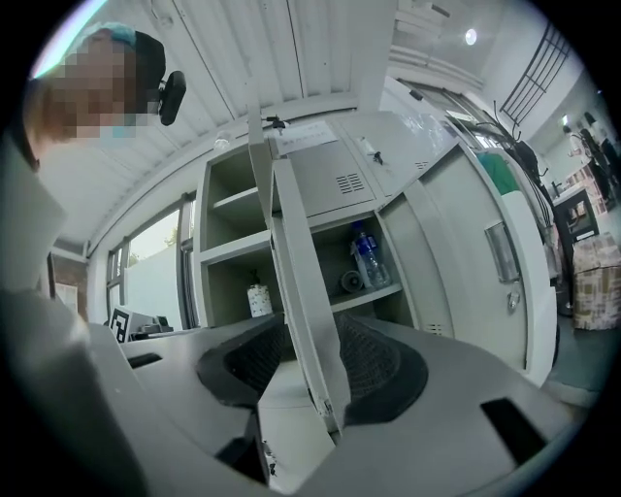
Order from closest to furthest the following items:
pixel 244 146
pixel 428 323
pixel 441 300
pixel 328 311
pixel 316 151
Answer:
1. pixel 328 311
2. pixel 441 300
3. pixel 428 323
4. pixel 316 151
5. pixel 244 146

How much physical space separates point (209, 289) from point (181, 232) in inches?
55.16

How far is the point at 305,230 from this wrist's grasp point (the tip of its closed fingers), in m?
0.07

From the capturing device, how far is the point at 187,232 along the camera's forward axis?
51.73 inches

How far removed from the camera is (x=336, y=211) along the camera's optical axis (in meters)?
0.38

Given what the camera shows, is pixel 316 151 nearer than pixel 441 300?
No

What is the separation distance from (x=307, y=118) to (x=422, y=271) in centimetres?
158.3

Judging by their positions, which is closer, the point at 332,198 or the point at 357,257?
the point at 332,198

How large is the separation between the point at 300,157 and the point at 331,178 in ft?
0.45

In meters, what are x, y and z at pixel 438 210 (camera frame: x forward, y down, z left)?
(0.222, -0.070, -0.242)

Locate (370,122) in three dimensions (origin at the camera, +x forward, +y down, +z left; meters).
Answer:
(0.466, -0.504, -0.243)

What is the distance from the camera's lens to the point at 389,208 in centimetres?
33.4

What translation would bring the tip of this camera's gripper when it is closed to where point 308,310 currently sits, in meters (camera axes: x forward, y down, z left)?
(0.006, -0.002, -0.005)

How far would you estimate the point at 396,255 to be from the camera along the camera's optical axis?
1.088ft

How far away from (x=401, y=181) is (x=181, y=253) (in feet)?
5.86

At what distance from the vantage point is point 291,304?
0.21 meters

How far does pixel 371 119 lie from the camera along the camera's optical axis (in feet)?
1.54

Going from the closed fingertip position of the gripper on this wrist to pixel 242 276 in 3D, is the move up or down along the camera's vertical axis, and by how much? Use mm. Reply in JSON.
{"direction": "down", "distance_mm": 64}

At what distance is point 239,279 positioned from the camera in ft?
1.74

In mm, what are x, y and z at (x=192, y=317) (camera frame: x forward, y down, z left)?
(1069, 659, 1090)

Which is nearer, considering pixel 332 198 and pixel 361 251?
pixel 332 198

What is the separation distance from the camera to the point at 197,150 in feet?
3.59

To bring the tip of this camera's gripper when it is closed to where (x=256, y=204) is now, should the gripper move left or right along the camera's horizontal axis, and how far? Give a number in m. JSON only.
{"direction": "left", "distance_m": 0.208}

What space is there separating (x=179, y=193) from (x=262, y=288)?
1848 mm

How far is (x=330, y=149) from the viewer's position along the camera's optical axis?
0.44 metres

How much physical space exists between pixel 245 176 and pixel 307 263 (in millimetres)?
701

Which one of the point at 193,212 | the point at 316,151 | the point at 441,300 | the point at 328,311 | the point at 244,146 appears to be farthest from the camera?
the point at 193,212
